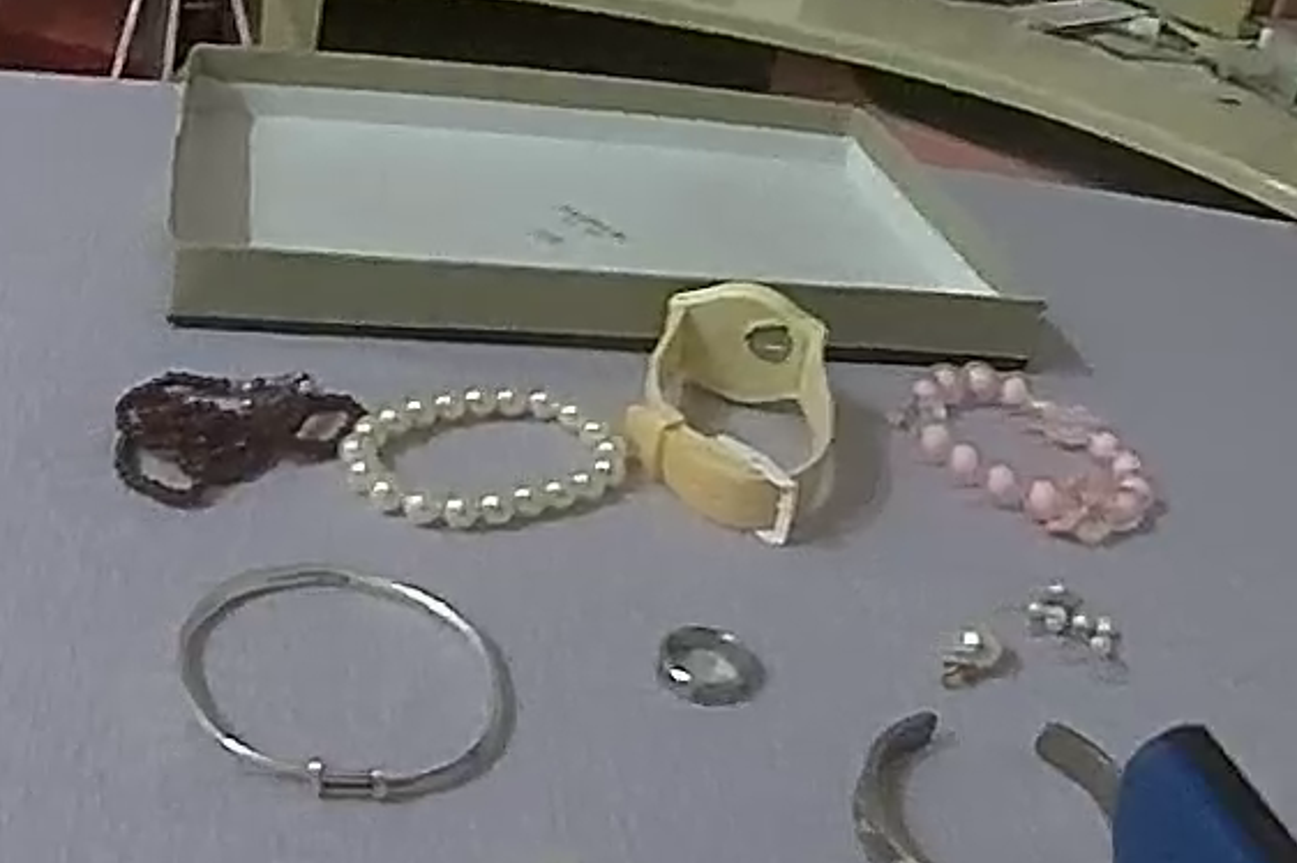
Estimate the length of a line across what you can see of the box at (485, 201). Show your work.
Actual size ≈ 30.9 cm
Opposite edges: (170, 183), (970, 230)
Size in pixels = √((970 - 170)² + (230 - 183)²) = 801 px
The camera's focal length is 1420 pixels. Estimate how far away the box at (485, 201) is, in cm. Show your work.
Distance = focal length · actual size / size in pixels = 1420 · 30.9 / 801 = 54.8 cm
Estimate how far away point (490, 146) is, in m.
0.582
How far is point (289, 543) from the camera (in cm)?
33.8
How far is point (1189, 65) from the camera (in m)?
1.074
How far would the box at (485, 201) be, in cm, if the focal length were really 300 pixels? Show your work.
Distance = focal length · actual size / size in pixels = 300 · 30.9 / 801 = 11.6 cm
